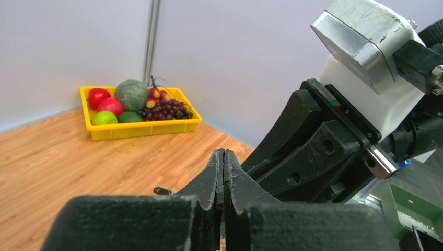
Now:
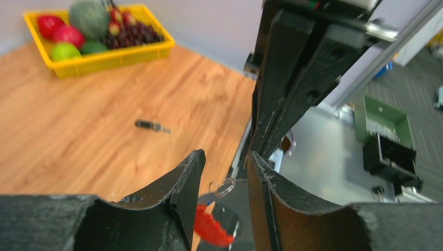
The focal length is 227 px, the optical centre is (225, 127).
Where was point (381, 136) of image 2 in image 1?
[419, 230]
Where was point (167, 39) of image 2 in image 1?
[195, 116]
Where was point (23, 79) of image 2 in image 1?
[61, 138]
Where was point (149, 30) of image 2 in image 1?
[180, 107]
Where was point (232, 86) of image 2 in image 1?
hidden
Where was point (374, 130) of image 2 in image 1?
[409, 224]
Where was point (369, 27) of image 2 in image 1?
moved
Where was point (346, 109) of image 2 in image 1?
[372, 197]
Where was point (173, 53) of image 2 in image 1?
[199, 129]
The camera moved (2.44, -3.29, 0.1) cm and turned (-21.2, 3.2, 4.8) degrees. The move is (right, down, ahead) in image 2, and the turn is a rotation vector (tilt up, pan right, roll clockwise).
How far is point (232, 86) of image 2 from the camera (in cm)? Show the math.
Same point in image 1: hidden, so can't triangulate
Depth ≈ 80.5 cm
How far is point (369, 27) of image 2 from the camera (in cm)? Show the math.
Same point in image 1: it moved, so can't triangulate
Depth ≈ 12.8 cm
